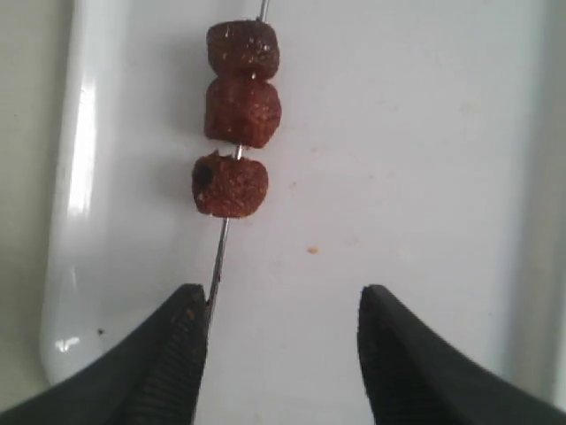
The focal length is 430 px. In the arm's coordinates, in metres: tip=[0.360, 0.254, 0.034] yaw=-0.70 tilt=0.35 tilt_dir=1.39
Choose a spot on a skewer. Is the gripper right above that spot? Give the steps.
Skewer: pixel (217, 274)
Going straight down, the gripper lands at: (299, 273)
Offset right in the picture ~ -0.032 m
Offset up in the picture ~ -0.002 m
Picture right, in the arm's axes = (cos(yaw), sin(yaw)) = (cos(-0.70), sin(-0.70)) = (0.765, -0.644)
Picture up, in the arm's axes = (-sin(yaw), cos(yaw)) = (0.644, 0.765)
Move = offset right * picture right + offset up * picture up = -0.032 * (0.765, -0.644) + (-0.002) * (0.644, 0.765) = (-0.026, 0.019) m
Target = tip + move = (0.360, 0.254) + (-0.026, 0.019) = (0.334, 0.273) m
Distance to move = sqrt((-0.026)**2 + 0.019**2) = 0.032 m
Lined up (within 0.02 m)? 0.032 >= 0.02, so no
